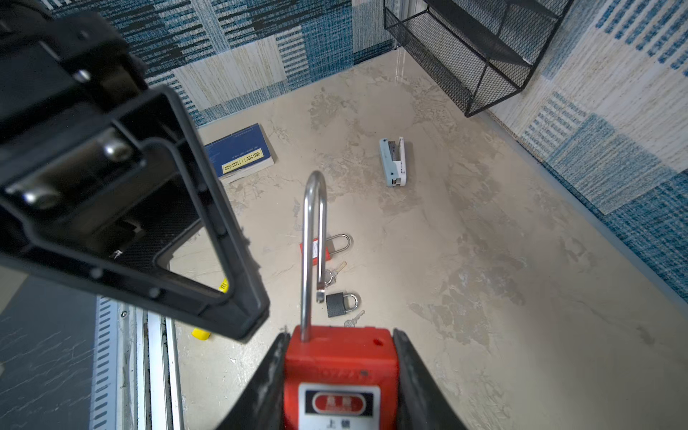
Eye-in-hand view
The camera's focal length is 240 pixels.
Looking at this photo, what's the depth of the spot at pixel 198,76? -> About 59.7 centimeters
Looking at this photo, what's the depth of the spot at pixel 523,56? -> About 41.8 centimeters
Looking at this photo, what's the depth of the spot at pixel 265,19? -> About 56.4 centimeters
